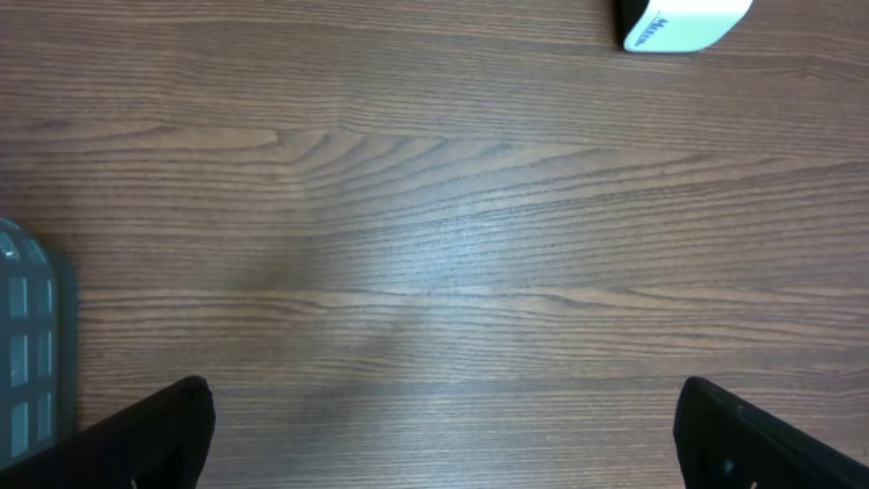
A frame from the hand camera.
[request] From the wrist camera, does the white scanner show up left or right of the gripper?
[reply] right
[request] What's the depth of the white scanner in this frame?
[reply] roughly 0.356 metres
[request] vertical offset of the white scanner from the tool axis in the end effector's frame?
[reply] 0.076 metres up
